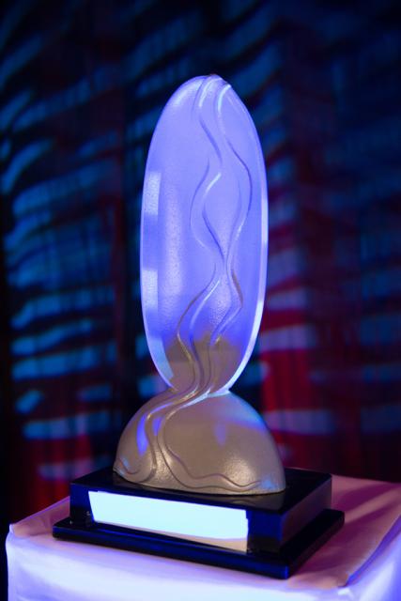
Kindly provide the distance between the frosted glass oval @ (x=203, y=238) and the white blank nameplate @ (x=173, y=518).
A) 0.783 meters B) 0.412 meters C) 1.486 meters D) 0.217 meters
D
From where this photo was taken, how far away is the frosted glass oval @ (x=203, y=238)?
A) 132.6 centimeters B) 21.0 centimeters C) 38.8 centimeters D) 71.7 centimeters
D
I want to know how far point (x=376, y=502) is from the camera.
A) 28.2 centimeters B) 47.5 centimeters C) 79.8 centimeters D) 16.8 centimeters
C
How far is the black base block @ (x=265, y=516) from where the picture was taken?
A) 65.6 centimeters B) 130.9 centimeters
A
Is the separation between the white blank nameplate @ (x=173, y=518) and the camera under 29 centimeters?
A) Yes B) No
B
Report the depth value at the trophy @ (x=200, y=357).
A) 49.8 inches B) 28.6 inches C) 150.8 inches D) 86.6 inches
B
